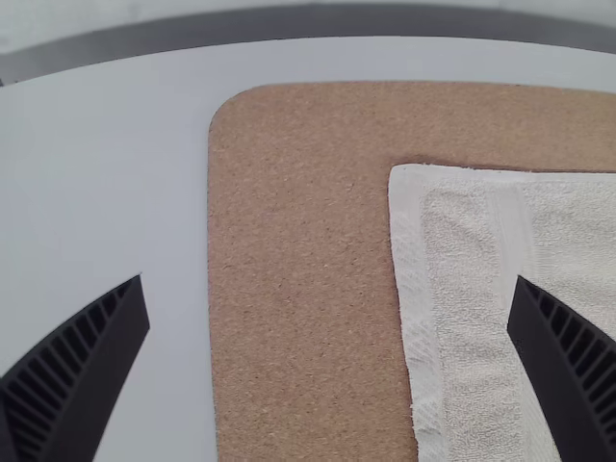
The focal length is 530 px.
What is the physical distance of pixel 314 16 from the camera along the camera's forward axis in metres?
0.66

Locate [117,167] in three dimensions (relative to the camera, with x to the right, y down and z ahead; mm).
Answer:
(-135, -46, 310)

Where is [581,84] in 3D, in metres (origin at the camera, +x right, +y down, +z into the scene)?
(0.199, -0.124, 0.362)

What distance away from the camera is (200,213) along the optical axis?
30.1 cm

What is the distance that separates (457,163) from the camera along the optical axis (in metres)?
0.32

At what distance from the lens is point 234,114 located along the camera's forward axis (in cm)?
32.7

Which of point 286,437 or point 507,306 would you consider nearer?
point 286,437

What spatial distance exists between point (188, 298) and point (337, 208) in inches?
3.90

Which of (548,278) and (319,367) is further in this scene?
(548,278)

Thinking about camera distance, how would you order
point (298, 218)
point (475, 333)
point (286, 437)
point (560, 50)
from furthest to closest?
point (560, 50) → point (298, 218) → point (475, 333) → point (286, 437)

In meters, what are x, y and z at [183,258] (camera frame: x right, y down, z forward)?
(-0.084, 0.010, 0.290)

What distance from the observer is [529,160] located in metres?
0.33

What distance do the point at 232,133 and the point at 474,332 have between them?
188 mm

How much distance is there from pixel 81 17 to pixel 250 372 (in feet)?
1.89

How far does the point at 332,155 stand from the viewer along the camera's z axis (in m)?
0.32

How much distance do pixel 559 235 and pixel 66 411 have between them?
29.8 cm

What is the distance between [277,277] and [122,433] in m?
0.12

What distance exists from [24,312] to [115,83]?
173 millimetres

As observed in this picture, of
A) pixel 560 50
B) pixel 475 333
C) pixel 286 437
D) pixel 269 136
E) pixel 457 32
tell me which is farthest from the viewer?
pixel 457 32

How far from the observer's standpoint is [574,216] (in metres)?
0.31

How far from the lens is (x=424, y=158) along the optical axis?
322 mm

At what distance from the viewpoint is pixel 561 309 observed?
0.11 metres

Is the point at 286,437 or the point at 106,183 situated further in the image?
the point at 106,183
